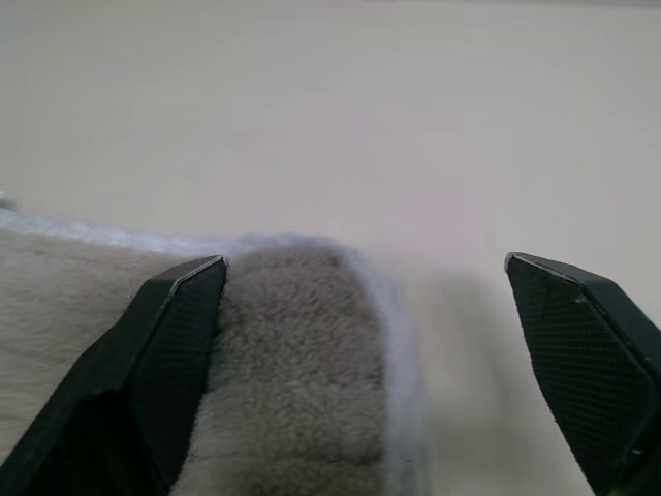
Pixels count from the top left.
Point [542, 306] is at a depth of 0.084 m.
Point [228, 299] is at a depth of 0.095 m.
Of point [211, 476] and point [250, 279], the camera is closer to point [211, 476].
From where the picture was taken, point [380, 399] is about 0.079 m away.
